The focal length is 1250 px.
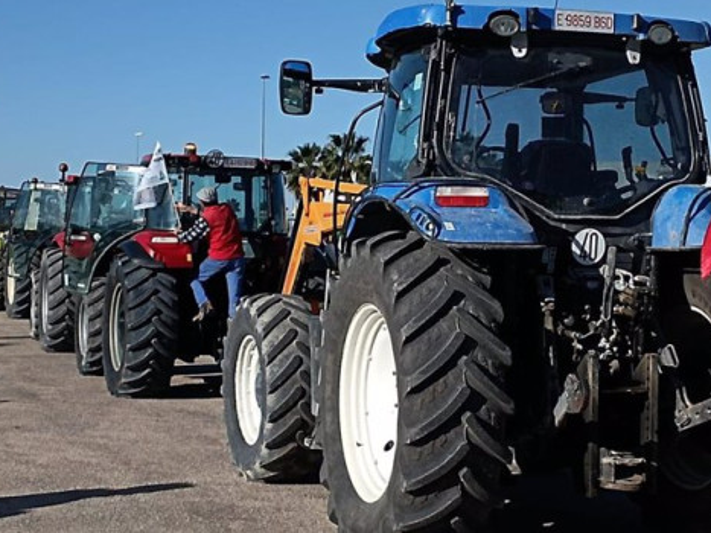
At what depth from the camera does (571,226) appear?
233 inches

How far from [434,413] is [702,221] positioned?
149cm

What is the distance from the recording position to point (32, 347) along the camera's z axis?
53.5ft

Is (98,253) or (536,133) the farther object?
(98,253)

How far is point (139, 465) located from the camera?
8.43 metres

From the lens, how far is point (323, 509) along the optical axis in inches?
285

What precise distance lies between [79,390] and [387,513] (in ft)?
24.1

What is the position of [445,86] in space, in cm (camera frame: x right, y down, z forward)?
(44, -89, 613)

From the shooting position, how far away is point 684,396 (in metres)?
5.37

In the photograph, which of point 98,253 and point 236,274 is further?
point 98,253

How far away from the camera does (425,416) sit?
507 cm

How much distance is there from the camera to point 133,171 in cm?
1342

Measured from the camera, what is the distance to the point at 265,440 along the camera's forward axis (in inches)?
306

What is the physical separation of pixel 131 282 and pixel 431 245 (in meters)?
6.26

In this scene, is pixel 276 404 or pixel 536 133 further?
pixel 276 404

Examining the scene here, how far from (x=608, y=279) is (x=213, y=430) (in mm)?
5119

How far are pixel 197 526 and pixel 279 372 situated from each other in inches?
53.4

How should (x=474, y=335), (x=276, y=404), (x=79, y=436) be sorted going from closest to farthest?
(x=474, y=335)
(x=276, y=404)
(x=79, y=436)

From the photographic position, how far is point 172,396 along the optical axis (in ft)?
38.6

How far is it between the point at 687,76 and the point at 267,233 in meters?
6.98

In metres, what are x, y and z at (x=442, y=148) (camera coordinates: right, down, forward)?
(0.43, -0.58, 6.11)

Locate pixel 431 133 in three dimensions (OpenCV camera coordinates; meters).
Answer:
(0.37, -0.65, 6.11)

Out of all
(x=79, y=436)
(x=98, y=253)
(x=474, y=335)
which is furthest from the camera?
(x=98, y=253)
